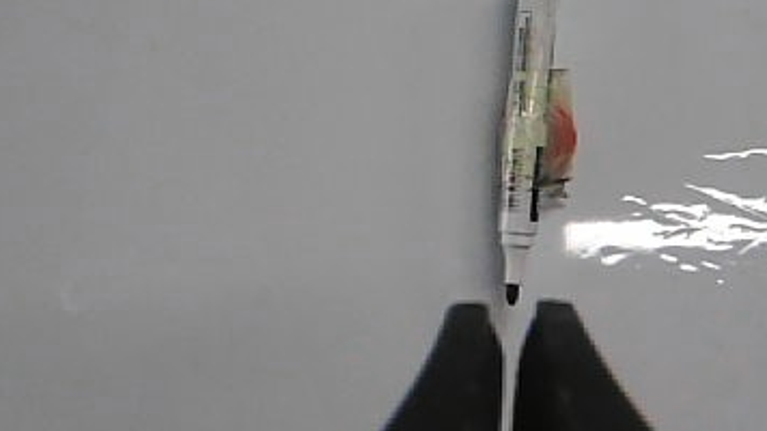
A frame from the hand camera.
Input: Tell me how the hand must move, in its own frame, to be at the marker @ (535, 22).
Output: right 14 millimeters, then down 52 millimeters, then forward 294 millimeters
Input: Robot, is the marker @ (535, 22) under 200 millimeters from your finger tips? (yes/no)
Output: no
